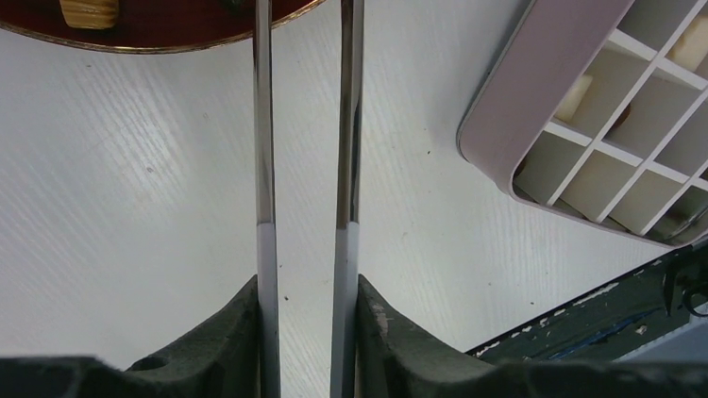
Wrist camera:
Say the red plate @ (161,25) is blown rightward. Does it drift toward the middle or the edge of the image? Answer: The middle
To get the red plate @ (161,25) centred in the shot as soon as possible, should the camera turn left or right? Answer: Left
